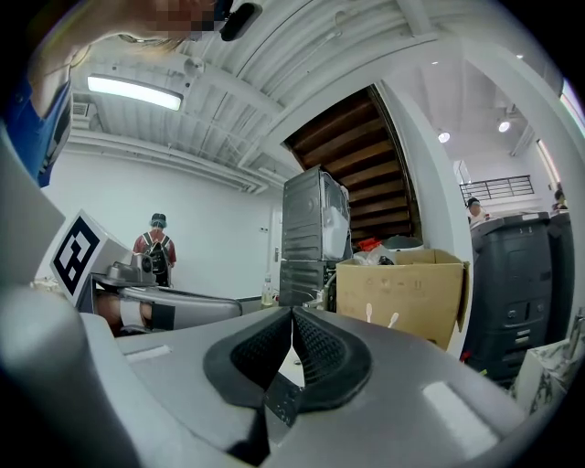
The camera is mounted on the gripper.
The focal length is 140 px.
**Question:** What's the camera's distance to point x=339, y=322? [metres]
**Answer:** 0.078 metres.

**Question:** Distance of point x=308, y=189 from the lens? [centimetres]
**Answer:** 121.3 centimetres.

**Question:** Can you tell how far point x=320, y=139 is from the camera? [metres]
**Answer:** 1.584 metres.

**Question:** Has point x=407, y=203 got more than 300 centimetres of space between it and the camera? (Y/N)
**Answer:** N.

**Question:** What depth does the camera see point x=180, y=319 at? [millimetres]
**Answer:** 81 millimetres.

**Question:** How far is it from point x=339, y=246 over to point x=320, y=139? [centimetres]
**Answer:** 144.3 centimetres.

